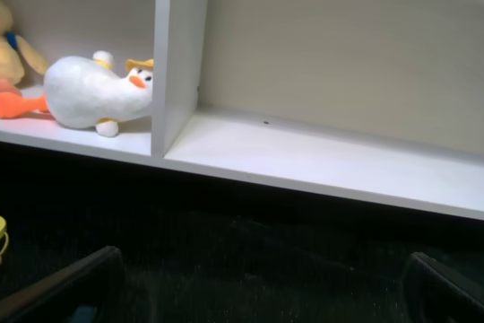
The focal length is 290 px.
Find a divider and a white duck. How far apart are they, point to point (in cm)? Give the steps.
Divider: at (175, 81), depth ≈ 30.4 cm
White duck: at (94, 90), depth ≈ 29.6 cm
Difference in the image plane ≈ 8.0 cm
Depth difference = 30.4 - 29.6 = 0.8 cm
Distance = sqrt(difference in the image plane^2 + depth difference^2) = sqrt(8.0^2 + 0.8^2) = 8.0 cm
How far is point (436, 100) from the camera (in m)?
0.474
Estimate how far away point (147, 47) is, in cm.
41.7
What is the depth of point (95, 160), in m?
0.451
